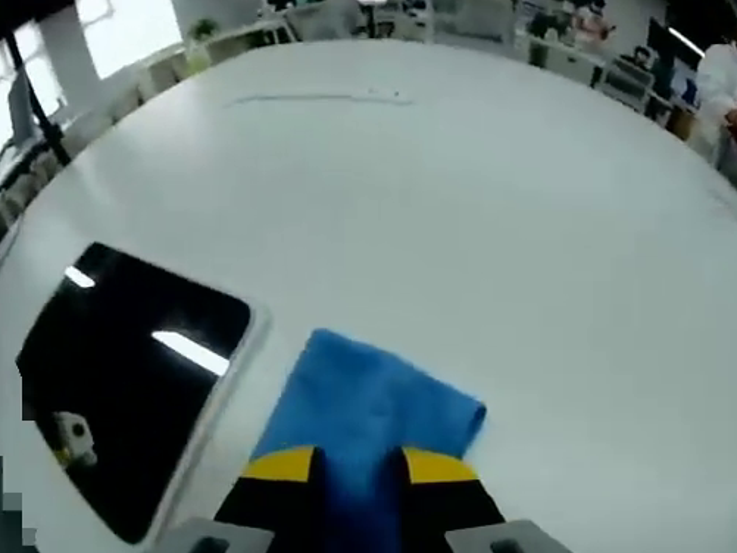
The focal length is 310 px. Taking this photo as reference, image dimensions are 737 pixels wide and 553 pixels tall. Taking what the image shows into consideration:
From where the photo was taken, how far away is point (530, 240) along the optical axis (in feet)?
0.65

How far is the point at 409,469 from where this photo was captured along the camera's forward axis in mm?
88

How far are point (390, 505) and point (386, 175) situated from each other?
226 mm

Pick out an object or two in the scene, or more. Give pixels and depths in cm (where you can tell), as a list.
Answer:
- mirror [130,369]
- cloth [372,391]: 12.0 cm

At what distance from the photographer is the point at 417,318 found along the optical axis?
6.39 inches

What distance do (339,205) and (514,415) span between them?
17.7 centimetres

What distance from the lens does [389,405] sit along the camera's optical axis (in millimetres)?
116

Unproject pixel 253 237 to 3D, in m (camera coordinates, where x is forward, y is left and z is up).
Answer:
(0.205, 0.079, 0.028)

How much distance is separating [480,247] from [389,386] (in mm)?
116

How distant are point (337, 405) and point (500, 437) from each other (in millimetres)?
78

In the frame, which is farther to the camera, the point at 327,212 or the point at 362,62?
the point at 362,62

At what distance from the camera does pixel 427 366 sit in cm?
14.5

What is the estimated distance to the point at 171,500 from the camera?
9.7cm

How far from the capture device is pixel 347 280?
0.18 metres

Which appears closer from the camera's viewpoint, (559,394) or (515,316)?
(559,394)

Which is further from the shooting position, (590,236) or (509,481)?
(590,236)

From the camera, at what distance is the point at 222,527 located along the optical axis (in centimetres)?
5.0

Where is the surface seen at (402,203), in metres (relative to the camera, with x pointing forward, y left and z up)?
(0.222, -0.025, 0.053)
